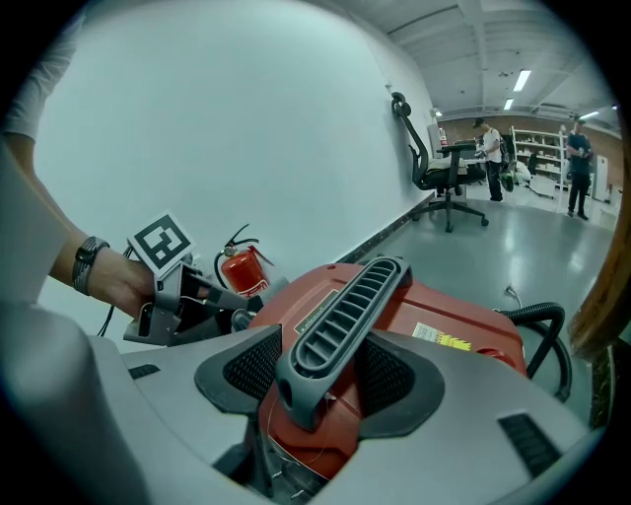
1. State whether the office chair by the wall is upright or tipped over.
The office chair is standing upright.
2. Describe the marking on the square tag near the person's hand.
black and white fiducial pattern
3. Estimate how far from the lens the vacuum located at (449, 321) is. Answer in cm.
9.4
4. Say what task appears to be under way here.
handling a red and grey machine
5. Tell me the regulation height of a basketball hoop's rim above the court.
10 feet (3.05 metres)
